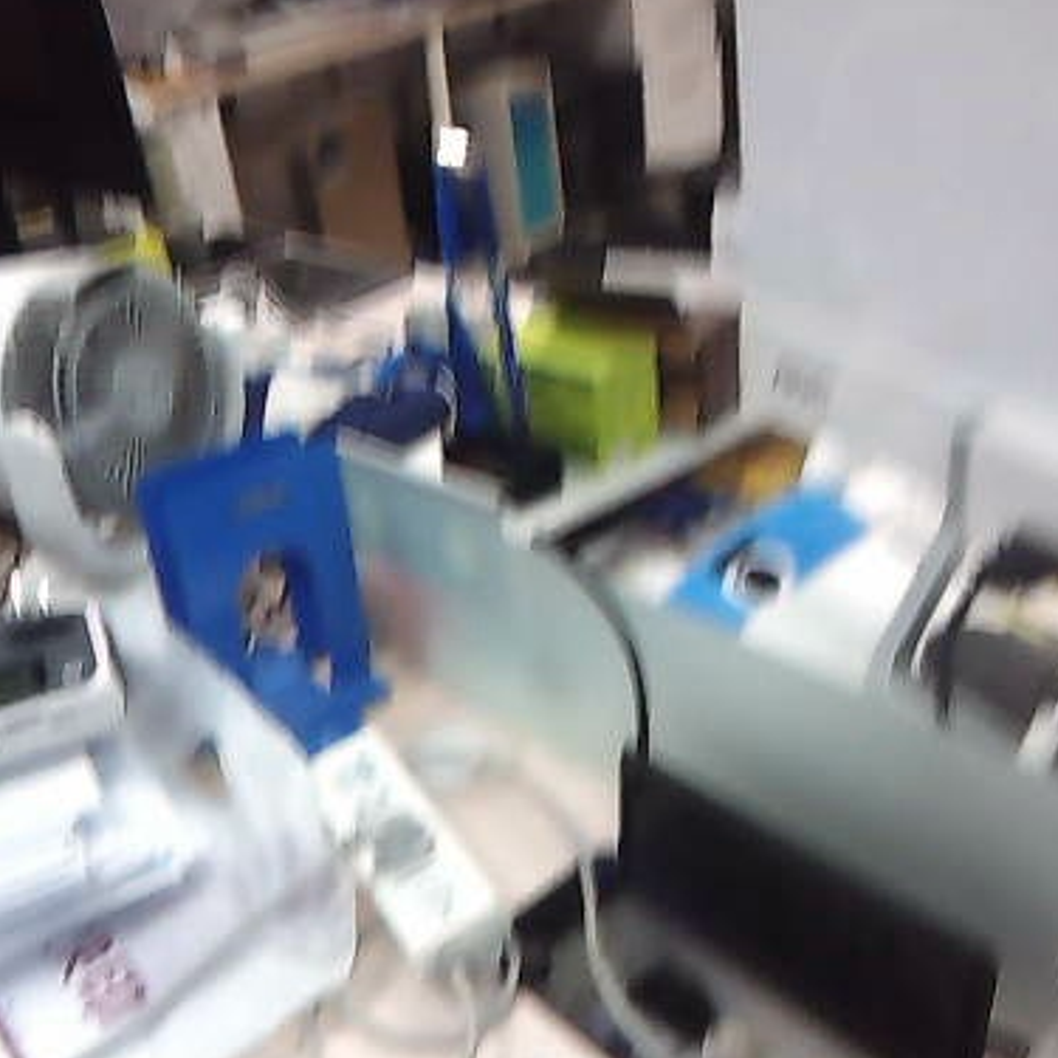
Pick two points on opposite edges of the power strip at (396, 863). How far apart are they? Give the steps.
Physical size ≈ 5.9 cm
Edges: (363, 885), (449, 830)
Size in the image = √((449 - 363)² + (885 - 830)²) = 102 px
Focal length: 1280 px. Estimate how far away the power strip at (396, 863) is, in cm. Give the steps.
Depth = focal length × physical size / size in the image = 1280 × 5.9 / 102 = 74.0 cm
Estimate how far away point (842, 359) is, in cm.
81.6
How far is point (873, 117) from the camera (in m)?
0.719
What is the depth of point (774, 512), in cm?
99.1
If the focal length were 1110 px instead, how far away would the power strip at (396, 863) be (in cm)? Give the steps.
Depth = focal length × physical size / size in the image = 1110 × 5.9 / 102 = 64.2 cm
